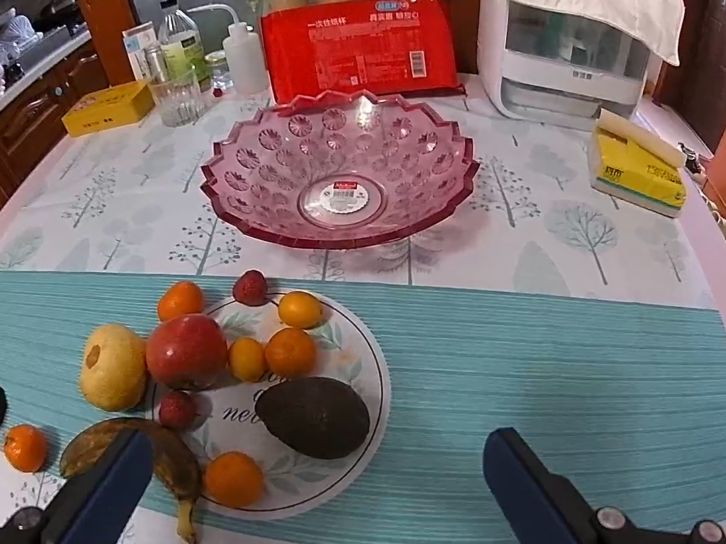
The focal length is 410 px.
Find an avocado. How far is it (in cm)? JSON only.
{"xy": [315, 416], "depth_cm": 26.3}
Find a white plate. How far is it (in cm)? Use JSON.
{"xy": [364, 348], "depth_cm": 33.8}
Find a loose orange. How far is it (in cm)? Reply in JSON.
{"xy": [25, 446], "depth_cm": 27.9}
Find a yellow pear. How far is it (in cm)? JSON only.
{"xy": [113, 366], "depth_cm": 28.7}
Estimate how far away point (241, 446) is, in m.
0.30
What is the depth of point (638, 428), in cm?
25.9
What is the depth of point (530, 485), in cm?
8.3
